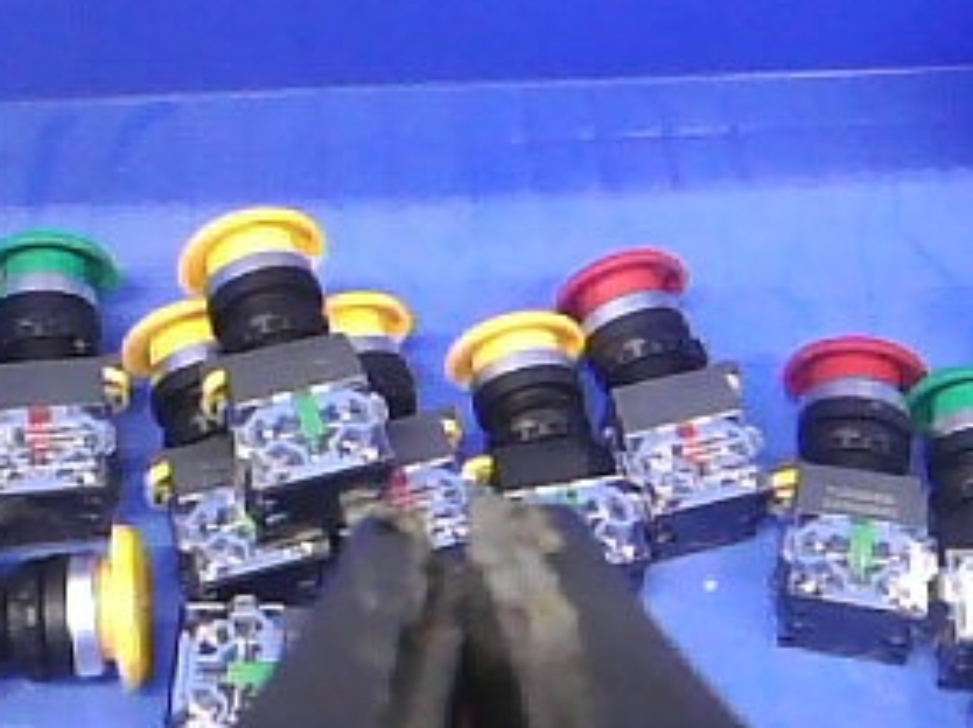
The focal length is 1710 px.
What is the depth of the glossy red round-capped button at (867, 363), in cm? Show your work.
Physical size ≈ 3.5 cm
Endpoints: (784, 369), (920, 360)
Size in the image = √((920 - 784)² + (369 - 360)²) = 136 px
Depth = focal length · physical size / size in the image = 1710 · 3.5 / 136 = 44.0 cm
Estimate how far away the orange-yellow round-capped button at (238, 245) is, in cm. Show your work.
Physical size ≈ 3.6 cm
Endpoints: (179, 262), (317, 224)
Size in the image = √((317 - 179)² + (262 - 224)²) = 143 px
Depth = focal length · physical size / size in the image = 1710 · 3.6 / 143 = 43.0 cm
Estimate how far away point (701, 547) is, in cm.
44.3
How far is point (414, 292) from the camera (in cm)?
49.3
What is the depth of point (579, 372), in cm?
46.5
